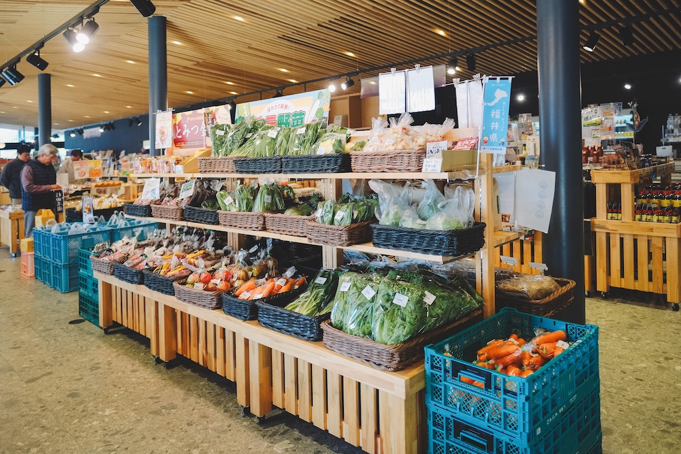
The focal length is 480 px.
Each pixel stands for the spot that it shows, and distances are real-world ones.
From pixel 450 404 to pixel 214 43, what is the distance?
718 centimetres

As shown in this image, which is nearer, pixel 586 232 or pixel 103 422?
pixel 103 422

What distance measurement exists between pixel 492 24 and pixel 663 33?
2.88 m

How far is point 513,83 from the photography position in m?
10.4

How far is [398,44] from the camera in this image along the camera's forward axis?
7645mm

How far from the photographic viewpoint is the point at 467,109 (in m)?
2.50

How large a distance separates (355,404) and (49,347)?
9.98 ft

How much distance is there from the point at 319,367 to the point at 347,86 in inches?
309

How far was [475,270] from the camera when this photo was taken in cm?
267

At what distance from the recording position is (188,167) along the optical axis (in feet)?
12.5

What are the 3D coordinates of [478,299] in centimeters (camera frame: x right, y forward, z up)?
(70, 243, -37)

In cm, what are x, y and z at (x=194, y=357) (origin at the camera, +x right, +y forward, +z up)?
(-106, 348, -94)

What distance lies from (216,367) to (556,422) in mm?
2162

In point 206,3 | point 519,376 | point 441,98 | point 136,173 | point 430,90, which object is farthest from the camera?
point 441,98

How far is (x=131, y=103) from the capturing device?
1438 cm

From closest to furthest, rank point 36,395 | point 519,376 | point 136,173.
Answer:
point 519,376 → point 36,395 → point 136,173

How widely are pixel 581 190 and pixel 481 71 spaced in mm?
6977

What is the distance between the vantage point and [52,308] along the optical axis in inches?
203

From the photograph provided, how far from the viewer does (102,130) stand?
66.1 ft

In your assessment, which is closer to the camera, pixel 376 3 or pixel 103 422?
pixel 103 422

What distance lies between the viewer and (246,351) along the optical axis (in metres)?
2.89

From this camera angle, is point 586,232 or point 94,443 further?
point 586,232

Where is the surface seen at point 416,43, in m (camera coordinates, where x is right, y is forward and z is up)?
(1.20, 7.60, 2.90)
